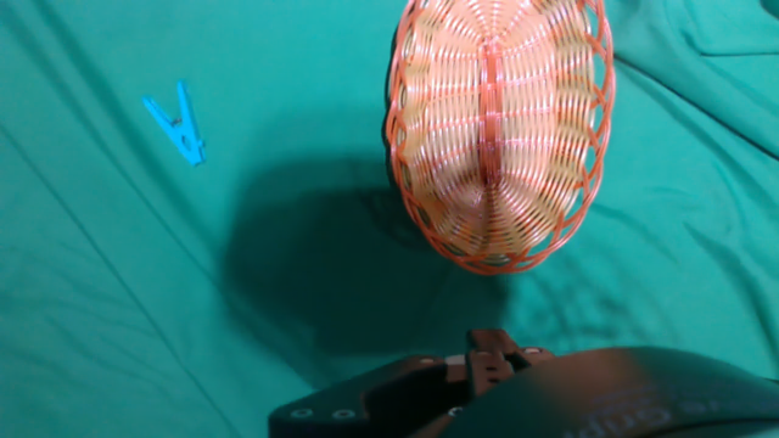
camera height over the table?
40.0 cm
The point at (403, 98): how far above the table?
2.1 cm
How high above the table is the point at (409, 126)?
2.1 cm
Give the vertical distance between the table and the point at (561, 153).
1.5 cm
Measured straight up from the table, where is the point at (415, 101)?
1.7 cm
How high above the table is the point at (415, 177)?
2.5 cm
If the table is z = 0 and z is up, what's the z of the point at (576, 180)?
2.7 cm
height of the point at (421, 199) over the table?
2.5 cm
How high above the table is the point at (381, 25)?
0.0 cm
